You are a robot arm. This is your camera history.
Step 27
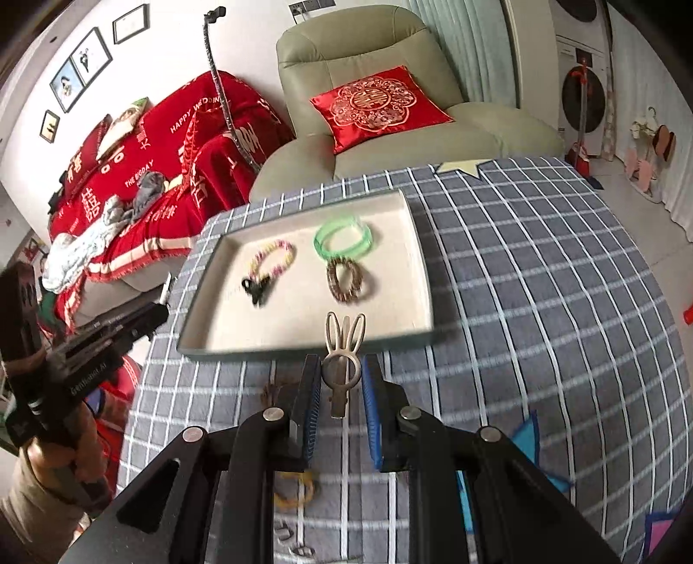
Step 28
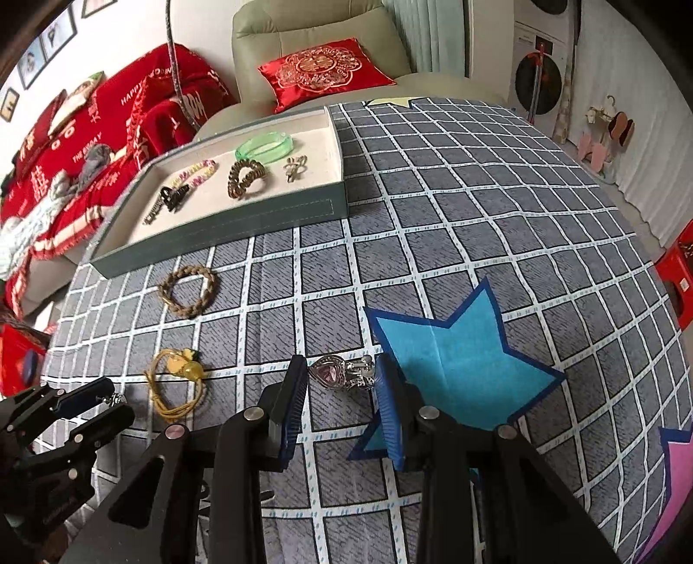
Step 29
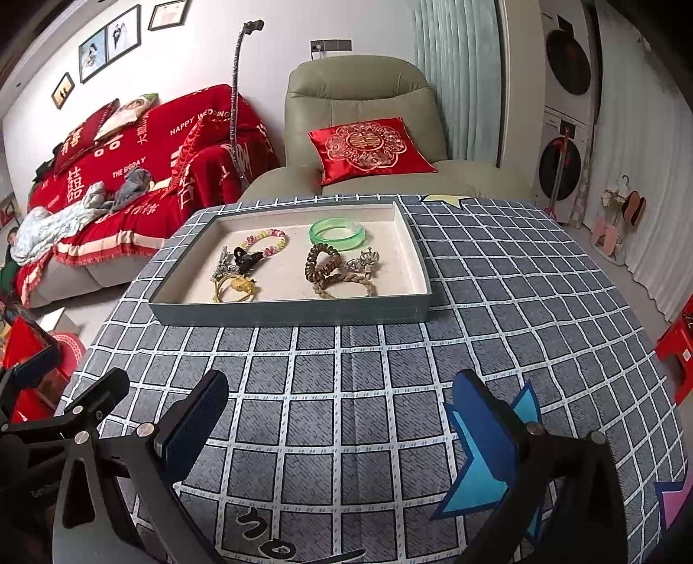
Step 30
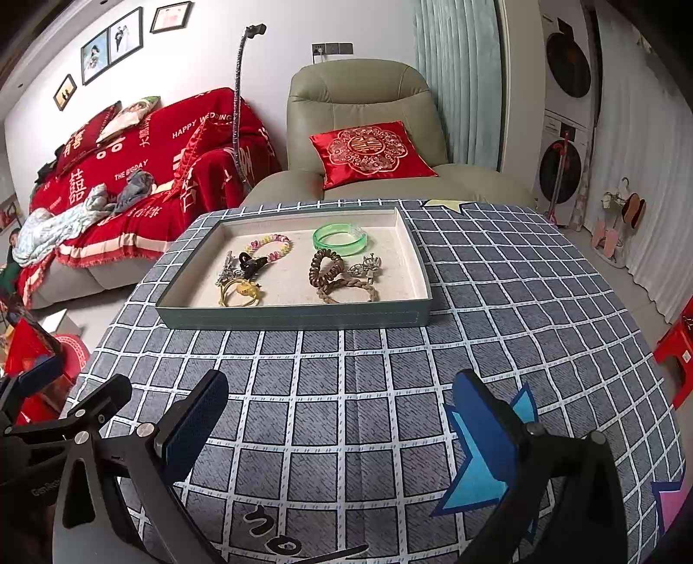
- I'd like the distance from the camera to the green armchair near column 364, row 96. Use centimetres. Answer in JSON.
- {"result_cm": 102}
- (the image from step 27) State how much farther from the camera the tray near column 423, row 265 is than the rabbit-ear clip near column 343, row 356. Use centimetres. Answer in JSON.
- {"result_cm": 12}
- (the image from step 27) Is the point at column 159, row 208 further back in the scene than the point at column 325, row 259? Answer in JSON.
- {"result": true}
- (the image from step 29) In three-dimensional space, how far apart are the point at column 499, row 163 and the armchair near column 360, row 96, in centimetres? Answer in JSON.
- {"result_cm": 74}
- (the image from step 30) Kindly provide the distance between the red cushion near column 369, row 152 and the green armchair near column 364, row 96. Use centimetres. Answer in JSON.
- {"result_cm": 45}
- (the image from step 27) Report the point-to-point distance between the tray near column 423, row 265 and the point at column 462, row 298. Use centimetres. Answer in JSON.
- {"result_cm": 5}
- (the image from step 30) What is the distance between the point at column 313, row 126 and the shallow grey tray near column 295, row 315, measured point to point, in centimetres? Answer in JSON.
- {"result_cm": 114}
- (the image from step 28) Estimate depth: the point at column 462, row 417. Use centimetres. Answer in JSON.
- {"result_cm": 12}
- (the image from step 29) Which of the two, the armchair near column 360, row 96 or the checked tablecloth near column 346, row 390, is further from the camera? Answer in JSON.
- {"result": "armchair"}
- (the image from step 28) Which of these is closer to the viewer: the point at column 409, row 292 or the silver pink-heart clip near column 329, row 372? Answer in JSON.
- {"result": "silver pink-heart clip near column 329, row 372"}
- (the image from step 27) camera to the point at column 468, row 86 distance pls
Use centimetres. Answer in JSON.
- {"result_cm": 82}
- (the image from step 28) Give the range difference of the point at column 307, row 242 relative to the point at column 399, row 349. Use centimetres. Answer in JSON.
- {"result_cm": 5}
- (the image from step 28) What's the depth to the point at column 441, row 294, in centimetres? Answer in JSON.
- {"result_cm": 16}
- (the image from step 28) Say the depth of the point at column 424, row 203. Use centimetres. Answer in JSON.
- {"result_cm": 21}
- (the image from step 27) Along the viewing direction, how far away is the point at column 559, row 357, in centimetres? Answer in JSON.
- {"result_cm": 18}
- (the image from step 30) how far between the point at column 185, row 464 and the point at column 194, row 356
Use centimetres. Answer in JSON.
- {"result_cm": 20}
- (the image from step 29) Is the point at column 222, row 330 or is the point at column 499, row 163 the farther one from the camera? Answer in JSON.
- {"result": "point at column 499, row 163"}
